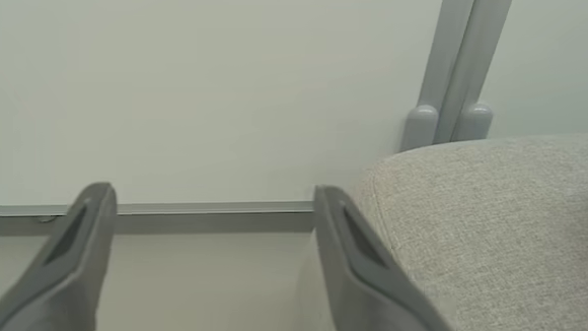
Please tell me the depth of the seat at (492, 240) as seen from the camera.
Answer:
31.6 centimeters.
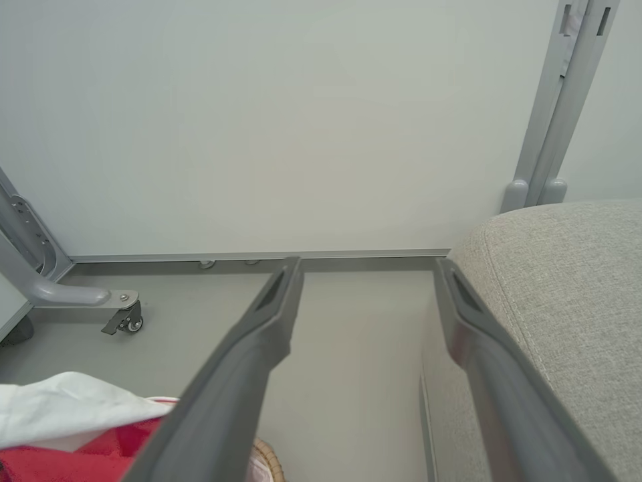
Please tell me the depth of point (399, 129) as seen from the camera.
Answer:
52.7 centimeters.
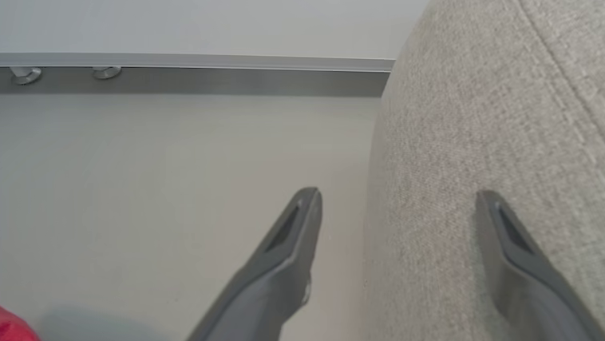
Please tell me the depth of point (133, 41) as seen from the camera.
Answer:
52.1 centimeters.
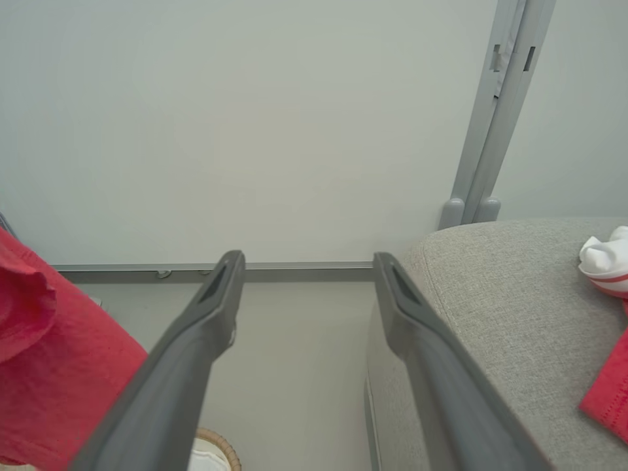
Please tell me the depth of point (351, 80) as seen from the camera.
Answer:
51.5 centimeters.
